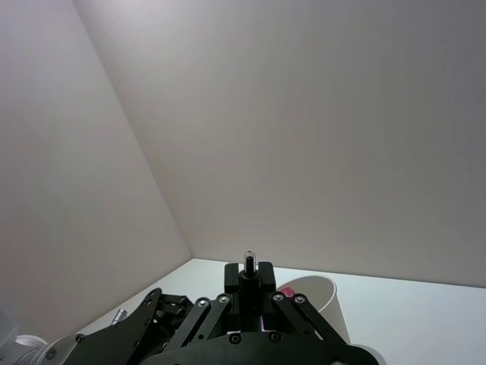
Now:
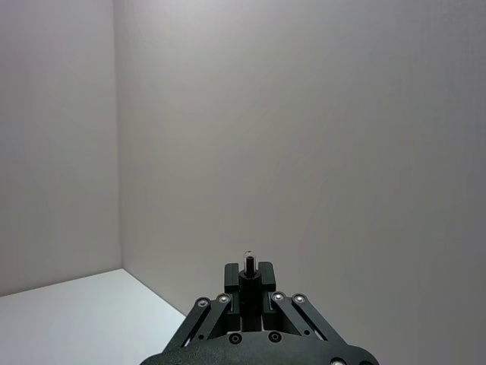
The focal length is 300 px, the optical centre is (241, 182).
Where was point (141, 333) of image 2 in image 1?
hidden
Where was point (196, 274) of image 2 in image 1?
[255, 224]
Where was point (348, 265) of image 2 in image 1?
[370, 138]
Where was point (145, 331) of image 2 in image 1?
hidden
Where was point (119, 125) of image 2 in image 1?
[139, 138]
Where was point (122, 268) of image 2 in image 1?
[193, 258]
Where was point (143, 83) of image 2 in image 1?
[143, 90]
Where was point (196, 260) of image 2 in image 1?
[250, 212]
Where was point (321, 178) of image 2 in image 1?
[319, 79]
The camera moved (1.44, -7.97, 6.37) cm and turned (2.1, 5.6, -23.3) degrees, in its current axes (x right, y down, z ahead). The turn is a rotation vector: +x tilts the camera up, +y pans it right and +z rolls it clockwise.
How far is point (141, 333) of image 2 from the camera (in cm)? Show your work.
Same point in image 1: hidden, so can't triangulate
Estimated depth ≈ 60.4 cm
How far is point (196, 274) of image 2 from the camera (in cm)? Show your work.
Same point in image 1: (255, 224)
Lens distortion: small
Corrected for the turn = (255, 224) rotated by (-2.1, -5.6, 23.3) degrees = (206, 231)
Shift in y = 231 - 274 = -43 px
Pixels from centre = 231 - 182 = 49 px
Depth = (focal length · move down - pixels from centre · move ahead) / shift = (300 · (-7.97) - 49 · 6.37) / (-43) = (-2391 - 312.13) / (-43) = -2703.13 / (-43) = 62.9 cm
